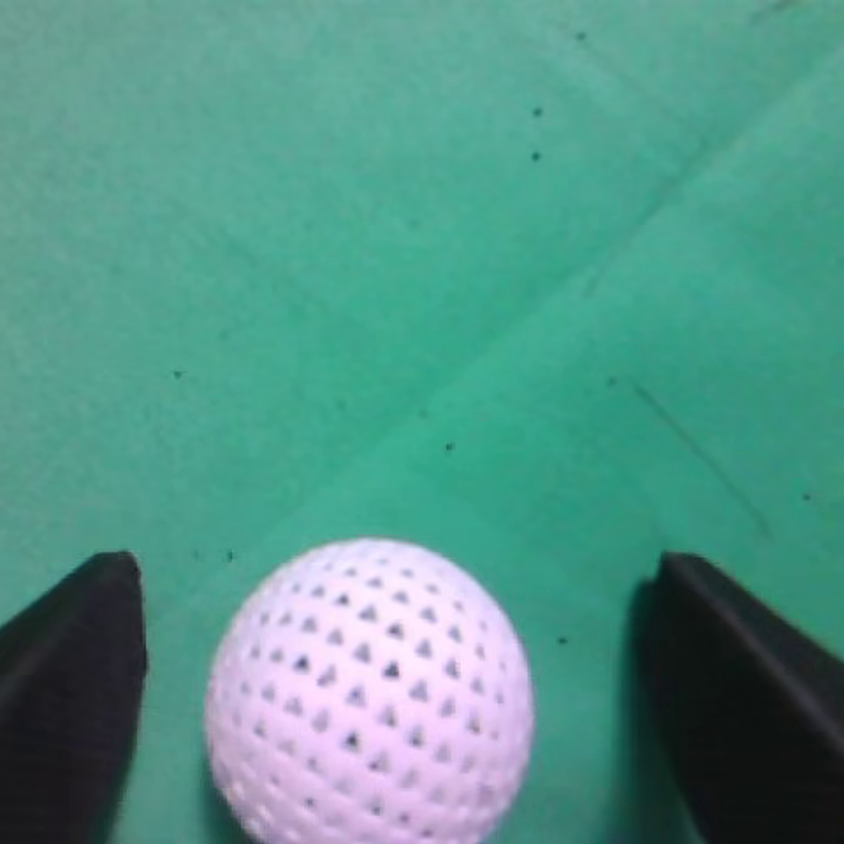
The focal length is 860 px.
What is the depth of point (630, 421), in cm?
13.1
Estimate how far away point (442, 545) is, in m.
0.131
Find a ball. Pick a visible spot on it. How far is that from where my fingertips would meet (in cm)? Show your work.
Where the fingertips would meet: pixel (402, 620), depth ≈ 12.0 cm
Ball: pixel (371, 690), depth ≈ 9.2 cm
Forward = object depth - fingertip depth = 9.2 - 12.0 = -2.8 cm
Right of the fingertips ≈ -0.4 cm
Down from the fingertips ≈ 0.0 cm
Total distance = sqrt(forward^2 + right^2 + down^2) = sqrt((-2.8)^2 + (-0.4)^2 + 0.0^2) = 2.8 cm
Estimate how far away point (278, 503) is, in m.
0.131
